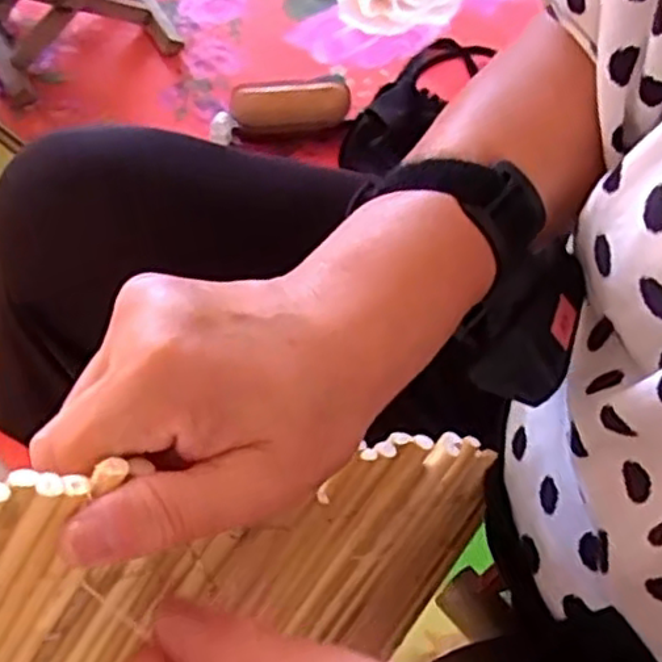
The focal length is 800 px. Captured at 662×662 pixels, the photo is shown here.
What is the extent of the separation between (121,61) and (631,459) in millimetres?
976

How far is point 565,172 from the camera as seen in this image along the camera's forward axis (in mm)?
335

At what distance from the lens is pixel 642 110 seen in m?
0.312

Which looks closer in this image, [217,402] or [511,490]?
[217,402]

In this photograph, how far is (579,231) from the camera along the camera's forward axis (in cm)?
32.1

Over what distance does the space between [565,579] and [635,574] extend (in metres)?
0.068

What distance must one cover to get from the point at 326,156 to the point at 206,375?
0.841m

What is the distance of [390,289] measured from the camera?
271 mm

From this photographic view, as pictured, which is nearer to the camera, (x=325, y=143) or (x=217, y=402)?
(x=217, y=402)

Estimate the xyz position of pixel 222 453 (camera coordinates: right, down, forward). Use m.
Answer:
(-0.030, 0.034, 0.224)

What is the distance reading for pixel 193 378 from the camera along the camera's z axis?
0.214 metres

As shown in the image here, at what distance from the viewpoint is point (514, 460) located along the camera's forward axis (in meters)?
0.409

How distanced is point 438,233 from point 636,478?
5.01 inches

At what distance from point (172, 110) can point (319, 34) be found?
0.829 ft

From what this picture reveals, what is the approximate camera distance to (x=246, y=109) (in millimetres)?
992

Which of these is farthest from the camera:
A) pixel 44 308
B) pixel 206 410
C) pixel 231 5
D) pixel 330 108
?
pixel 231 5

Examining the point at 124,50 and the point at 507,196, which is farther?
the point at 124,50

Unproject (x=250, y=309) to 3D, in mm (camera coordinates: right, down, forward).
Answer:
(-25, -7, 241)

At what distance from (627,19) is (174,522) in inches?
9.16

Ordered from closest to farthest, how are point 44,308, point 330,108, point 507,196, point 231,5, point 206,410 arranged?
1. point 206,410
2. point 507,196
3. point 44,308
4. point 330,108
5. point 231,5

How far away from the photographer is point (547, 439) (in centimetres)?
38.6

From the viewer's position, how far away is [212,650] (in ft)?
0.701

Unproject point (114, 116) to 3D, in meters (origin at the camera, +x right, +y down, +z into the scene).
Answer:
(-0.295, -0.293, 1.066)
